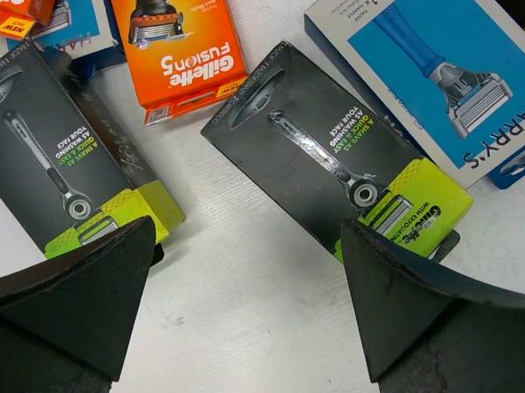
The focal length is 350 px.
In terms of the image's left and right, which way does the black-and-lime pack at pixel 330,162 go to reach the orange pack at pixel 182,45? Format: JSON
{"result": "left"}
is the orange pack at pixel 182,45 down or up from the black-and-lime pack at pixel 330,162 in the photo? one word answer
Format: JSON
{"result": "up"}
